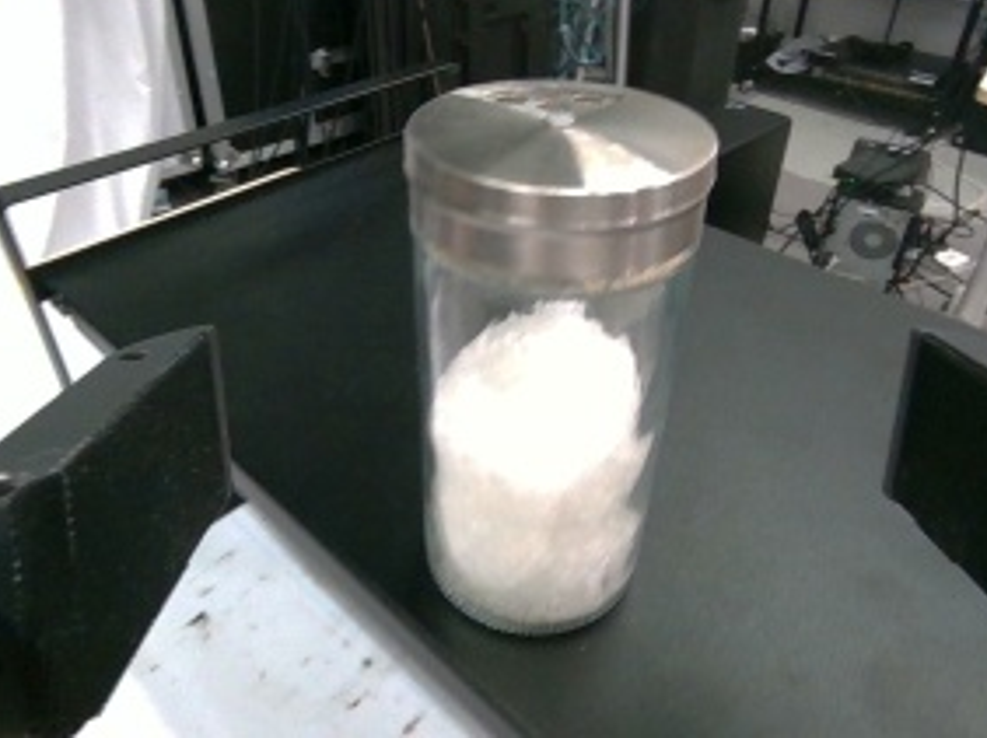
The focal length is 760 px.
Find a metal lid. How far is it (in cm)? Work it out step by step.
Pixel: (554, 169)
Endpoints: (407, 167), (703, 194)
Apparent size = sqrt((703 - 407)^2 + (194 - 167)^2) = 297 px
Physical size ≈ 4.4 cm
Distance = focal length * physical size / apparent size = 760 * 4.4 / 297 = 11.3 cm
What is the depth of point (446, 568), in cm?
15.9
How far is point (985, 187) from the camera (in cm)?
226.7
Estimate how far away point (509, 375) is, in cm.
12.1
